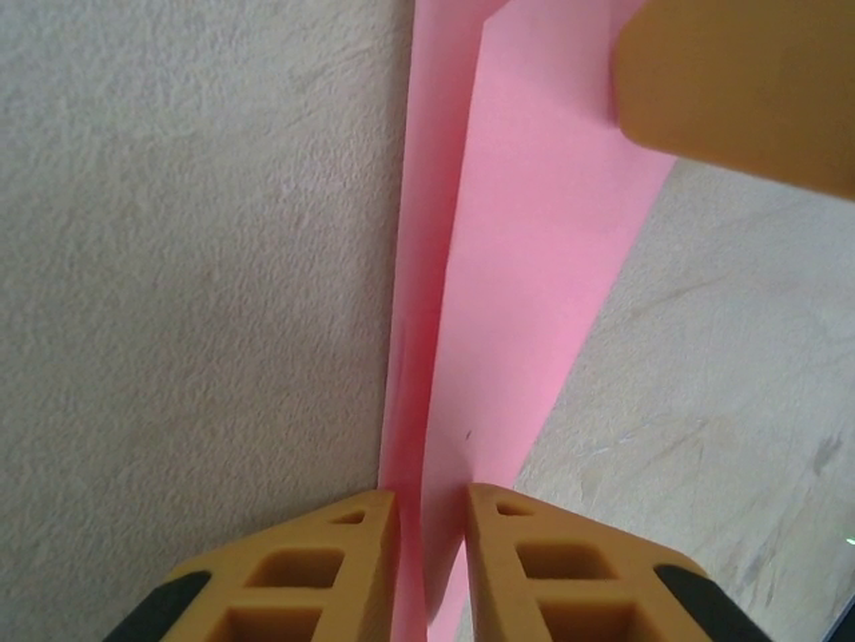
- In this image, is the paper seen at [533, 240] less than 0.07 metres from the tips of the fingers? Yes or no?
- Yes
